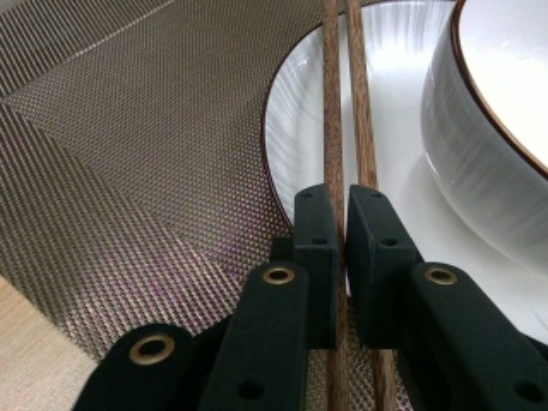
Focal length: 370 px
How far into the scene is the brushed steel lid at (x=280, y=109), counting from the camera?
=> I don't see any brushed steel lid in this image.
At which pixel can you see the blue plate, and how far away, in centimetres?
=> The camera can't see the blue plate from here.
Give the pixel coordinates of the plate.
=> (x=305, y=129)
